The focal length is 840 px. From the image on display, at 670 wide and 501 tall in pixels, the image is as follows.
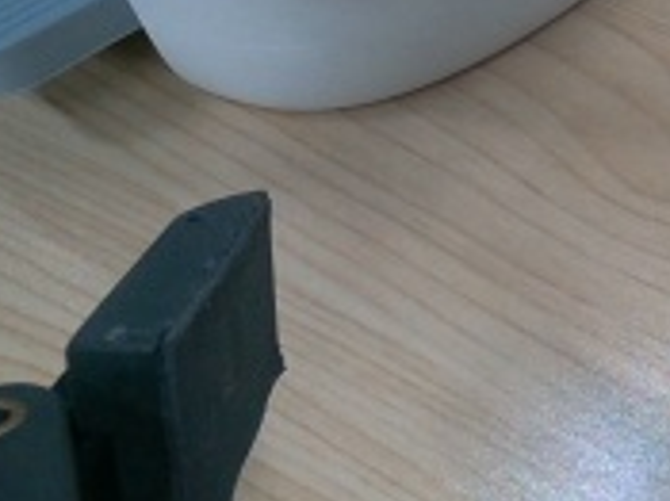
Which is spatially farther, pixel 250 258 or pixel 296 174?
pixel 296 174

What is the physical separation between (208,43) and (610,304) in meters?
0.084

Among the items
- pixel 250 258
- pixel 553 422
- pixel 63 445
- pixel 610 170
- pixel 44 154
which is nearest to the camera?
pixel 63 445

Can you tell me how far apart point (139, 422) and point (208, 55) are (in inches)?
3.83

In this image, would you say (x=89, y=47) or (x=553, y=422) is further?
(x=89, y=47)

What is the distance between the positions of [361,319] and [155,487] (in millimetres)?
73

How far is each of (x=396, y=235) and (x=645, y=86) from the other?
0.194ft

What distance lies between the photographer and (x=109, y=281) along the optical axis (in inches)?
6.17

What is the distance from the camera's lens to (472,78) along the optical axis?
0.548 feet

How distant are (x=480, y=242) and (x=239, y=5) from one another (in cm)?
5.7

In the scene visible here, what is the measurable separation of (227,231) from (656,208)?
0.086 metres

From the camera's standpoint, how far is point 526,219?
0.481 feet

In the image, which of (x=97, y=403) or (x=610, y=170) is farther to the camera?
(x=610, y=170)

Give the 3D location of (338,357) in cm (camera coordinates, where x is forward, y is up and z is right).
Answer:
(14.0, -1.7, 0.1)

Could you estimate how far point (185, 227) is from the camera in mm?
93

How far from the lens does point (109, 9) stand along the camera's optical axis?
15.6 cm

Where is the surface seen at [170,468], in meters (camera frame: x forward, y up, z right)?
(0.072, -0.018, -0.013)

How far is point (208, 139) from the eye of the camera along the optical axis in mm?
171

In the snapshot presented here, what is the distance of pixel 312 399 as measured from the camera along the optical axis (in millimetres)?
136

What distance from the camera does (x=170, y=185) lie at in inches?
6.56

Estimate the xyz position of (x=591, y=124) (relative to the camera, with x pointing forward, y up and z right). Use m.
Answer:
(0.155, 0.024, 0.050)

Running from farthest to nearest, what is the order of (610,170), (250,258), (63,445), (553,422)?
(610,170) → (553,422) → (250,258) → (63,445)

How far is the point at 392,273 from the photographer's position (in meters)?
0.146
